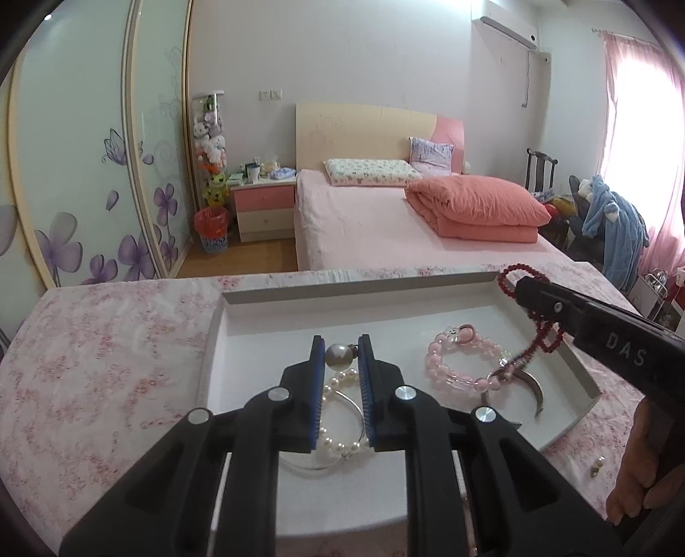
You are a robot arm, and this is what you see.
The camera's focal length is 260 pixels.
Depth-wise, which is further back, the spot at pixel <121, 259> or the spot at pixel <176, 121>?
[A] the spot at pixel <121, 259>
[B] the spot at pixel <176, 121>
B

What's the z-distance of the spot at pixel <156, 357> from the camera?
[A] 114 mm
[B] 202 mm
B

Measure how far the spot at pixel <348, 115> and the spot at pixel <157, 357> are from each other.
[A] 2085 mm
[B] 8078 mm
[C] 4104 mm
A

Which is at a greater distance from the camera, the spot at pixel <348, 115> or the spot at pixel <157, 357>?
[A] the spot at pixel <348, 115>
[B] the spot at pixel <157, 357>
A

